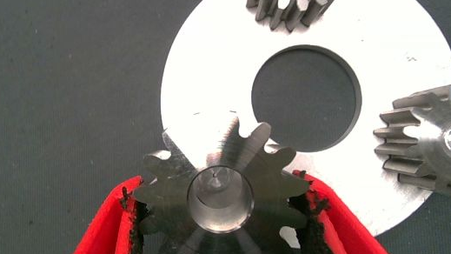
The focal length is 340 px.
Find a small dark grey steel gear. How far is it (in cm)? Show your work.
Pixel: (221, 190)
Edges: (155, 179), (299, 226)
Span in pixels = sqrt((299 - 155)^2 + (226 - 179)^2) = 151 px
True span: about 3.6 cm
Distance from the camera = focal length * true span / span in pixels = 340 * 3.6 / 151 = 8.1 cm
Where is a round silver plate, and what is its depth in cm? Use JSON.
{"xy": [394, 52], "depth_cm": 15.9}
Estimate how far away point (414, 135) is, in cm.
13.1
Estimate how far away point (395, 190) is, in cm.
15.2
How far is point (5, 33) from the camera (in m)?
0.184
